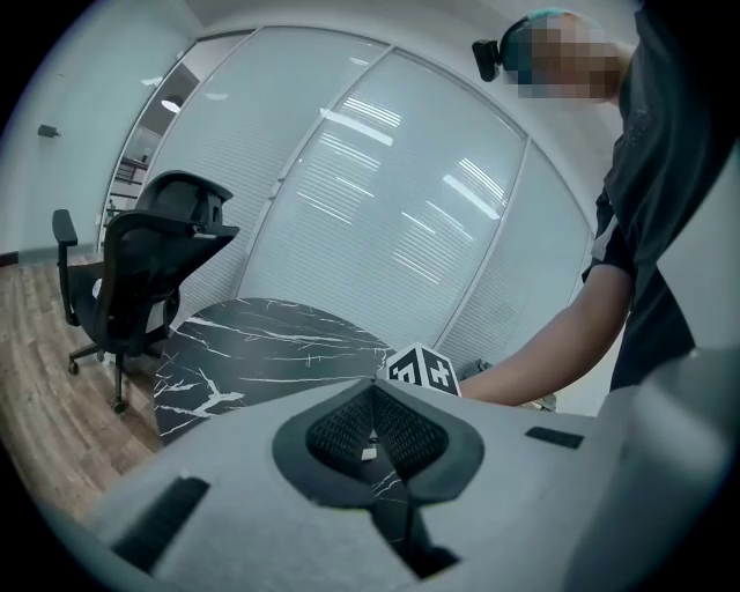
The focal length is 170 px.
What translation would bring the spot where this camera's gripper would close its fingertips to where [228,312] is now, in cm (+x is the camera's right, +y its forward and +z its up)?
(-40.4, 29.7, 0.2)

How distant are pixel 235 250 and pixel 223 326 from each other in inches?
22.10

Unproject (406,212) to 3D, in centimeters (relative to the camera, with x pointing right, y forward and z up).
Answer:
(16.9, 77.3, 39.0)

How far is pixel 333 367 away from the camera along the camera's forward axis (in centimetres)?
45.9

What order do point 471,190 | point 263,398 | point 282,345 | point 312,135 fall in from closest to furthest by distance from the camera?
point 263,398, point 282,345, point 312,135, point 471,190

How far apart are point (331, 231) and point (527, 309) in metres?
1.342

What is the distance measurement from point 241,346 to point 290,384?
0.146m

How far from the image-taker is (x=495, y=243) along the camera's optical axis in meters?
0.843

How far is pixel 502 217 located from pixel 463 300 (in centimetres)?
54.3

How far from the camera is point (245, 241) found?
715mm

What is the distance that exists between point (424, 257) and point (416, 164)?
0.467 meters

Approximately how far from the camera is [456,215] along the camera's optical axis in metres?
0.796

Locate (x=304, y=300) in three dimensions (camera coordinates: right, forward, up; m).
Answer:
(-0.318, 0.812, -0.027)

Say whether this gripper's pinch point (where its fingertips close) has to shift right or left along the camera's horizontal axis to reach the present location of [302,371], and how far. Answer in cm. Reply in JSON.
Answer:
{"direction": "left", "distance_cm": 16.9}

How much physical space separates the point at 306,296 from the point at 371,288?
314mm

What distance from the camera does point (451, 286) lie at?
870mm

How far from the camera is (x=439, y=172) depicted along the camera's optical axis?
74.4cm

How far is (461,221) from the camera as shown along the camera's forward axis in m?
0.805

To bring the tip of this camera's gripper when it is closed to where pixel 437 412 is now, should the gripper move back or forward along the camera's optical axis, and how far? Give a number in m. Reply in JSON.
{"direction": "back", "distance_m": 0.045}

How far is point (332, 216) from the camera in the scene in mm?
748

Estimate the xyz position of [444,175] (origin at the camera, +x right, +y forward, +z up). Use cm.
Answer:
(37.6, 74.9, 60.8)

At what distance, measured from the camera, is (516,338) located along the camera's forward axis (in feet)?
3.290

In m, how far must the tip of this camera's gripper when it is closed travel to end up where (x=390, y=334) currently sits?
0.799

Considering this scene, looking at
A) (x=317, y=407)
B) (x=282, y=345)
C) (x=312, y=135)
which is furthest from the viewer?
(x=312, y=135)

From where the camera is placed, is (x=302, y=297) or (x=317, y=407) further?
(x=302, y=297)

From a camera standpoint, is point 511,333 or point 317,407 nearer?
point 317,407
